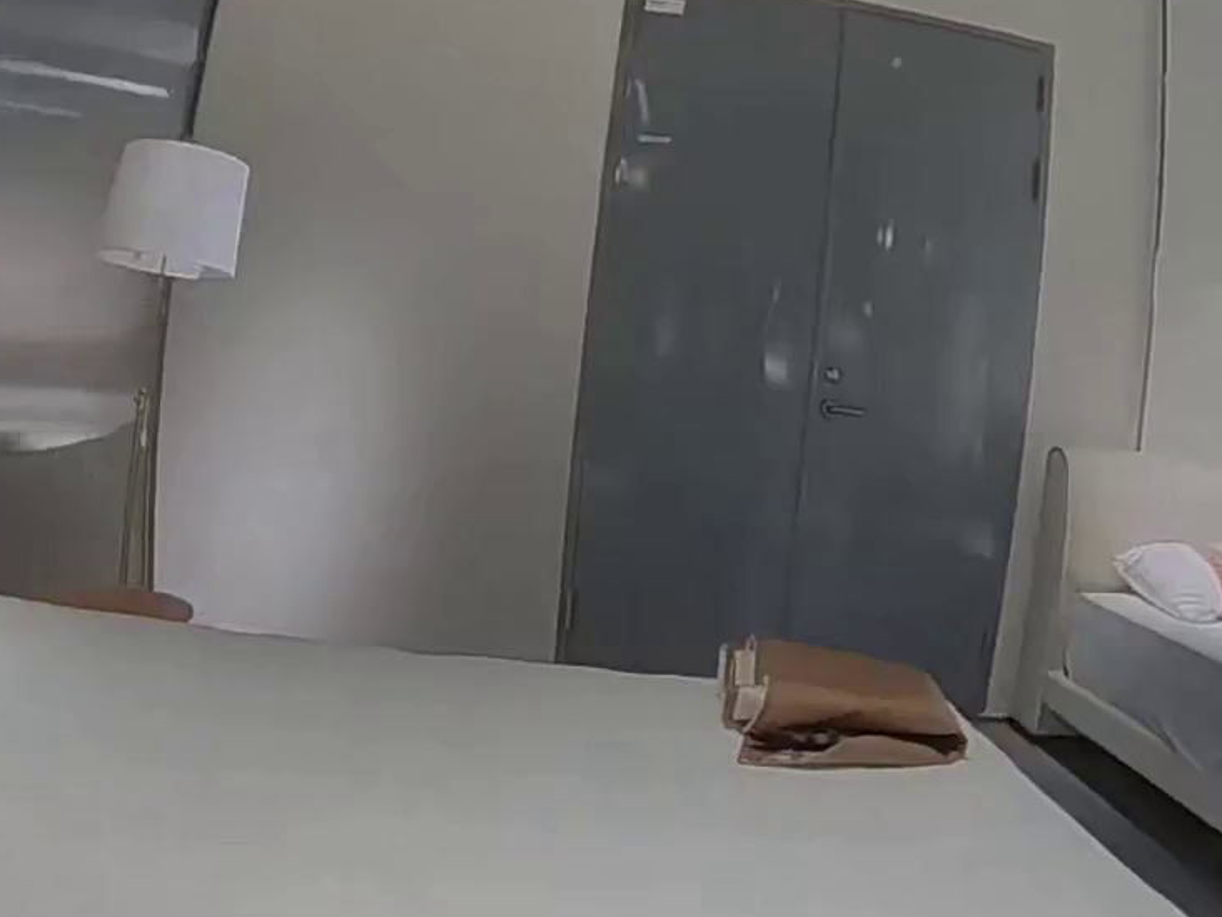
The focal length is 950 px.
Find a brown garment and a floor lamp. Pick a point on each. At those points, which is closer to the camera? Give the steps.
Brown garment: at (807, 704), depth ≈ 107.8 cm
Floor lamp: at (172, 214), depth ≈ 195.9 cm
Compare the depths: 107.8 < 195.9
Closer to the camera: brown garment
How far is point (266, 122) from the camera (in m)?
2.680
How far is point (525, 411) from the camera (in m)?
2.881
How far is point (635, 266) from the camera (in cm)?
285.9
